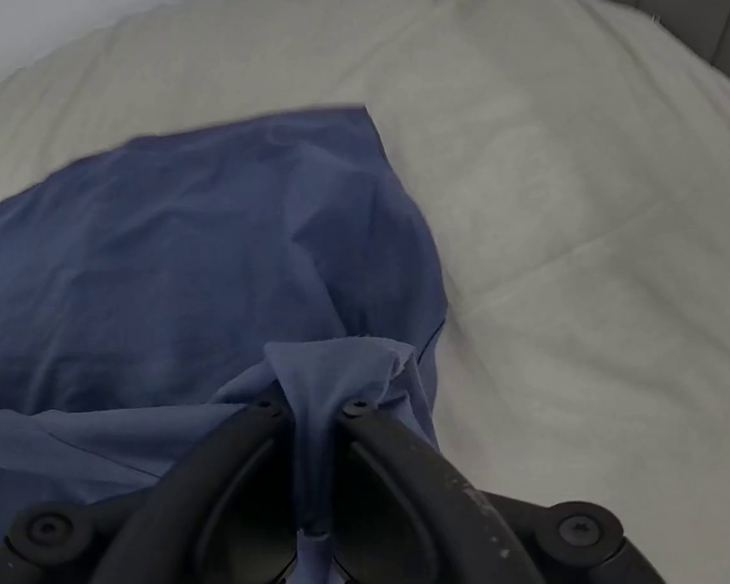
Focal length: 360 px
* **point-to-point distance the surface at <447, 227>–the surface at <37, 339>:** 260 millimetres
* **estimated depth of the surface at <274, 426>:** 84 millimetres
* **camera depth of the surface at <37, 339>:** 160 millimetres
